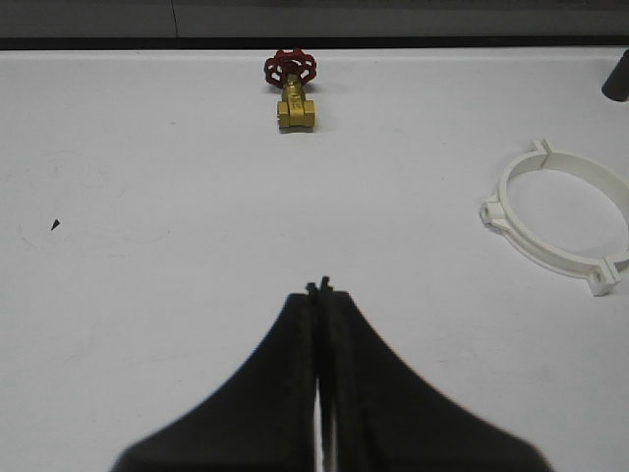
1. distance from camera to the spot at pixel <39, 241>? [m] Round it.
0.37 m
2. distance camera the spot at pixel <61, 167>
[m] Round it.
0.41 m
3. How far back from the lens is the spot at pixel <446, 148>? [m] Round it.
0.46 m
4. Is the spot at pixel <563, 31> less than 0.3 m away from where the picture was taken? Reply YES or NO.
NO
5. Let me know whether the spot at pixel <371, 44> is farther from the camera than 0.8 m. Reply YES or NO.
NO
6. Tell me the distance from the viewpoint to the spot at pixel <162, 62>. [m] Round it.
0.51 m
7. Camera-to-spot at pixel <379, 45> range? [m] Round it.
0.56 m
